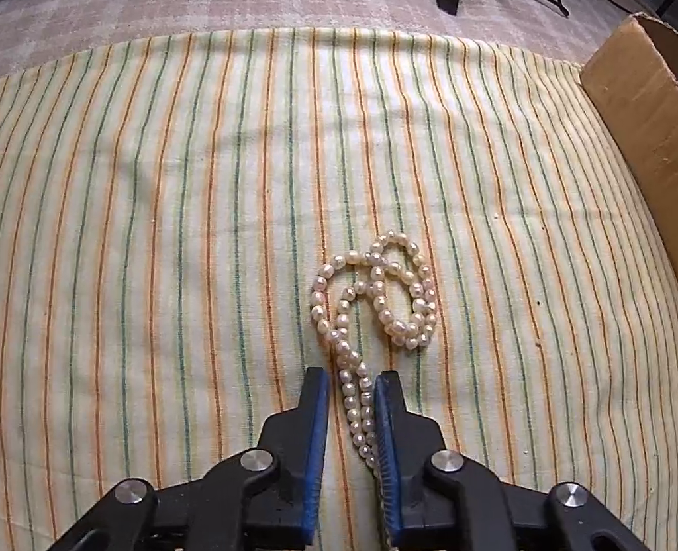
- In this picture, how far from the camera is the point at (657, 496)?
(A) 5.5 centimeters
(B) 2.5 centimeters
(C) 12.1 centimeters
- (C) 12.1 centimeters
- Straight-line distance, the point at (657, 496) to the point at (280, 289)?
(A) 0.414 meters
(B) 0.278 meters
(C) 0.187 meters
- (C) 0.187 meters
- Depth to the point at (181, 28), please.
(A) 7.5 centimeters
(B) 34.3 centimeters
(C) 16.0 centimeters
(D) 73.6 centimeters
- (C) 16.0 centimeters
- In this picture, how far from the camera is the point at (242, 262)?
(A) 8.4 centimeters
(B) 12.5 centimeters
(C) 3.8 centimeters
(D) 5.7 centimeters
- (B) 12.5 centimeters
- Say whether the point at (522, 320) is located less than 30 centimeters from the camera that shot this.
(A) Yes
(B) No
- (A) Yes
